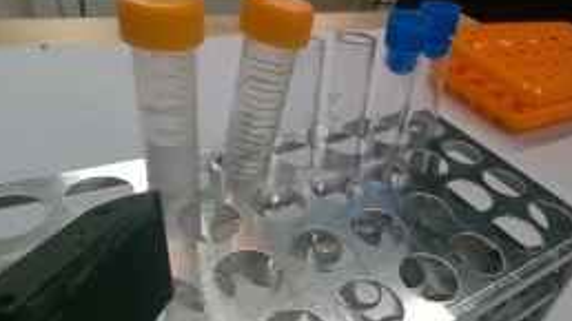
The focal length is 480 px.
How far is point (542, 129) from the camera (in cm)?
43.4
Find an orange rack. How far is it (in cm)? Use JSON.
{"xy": [539, 71], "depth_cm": 40.7}
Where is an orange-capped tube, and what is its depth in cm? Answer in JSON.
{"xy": [160, 7], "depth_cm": 11.4}
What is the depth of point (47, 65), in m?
0.332
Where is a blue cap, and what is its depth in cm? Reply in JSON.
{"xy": [409, 23], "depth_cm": 17.7}
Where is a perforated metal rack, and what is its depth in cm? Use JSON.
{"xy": [366, 282], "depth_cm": 13.8}
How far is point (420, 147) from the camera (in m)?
0.205
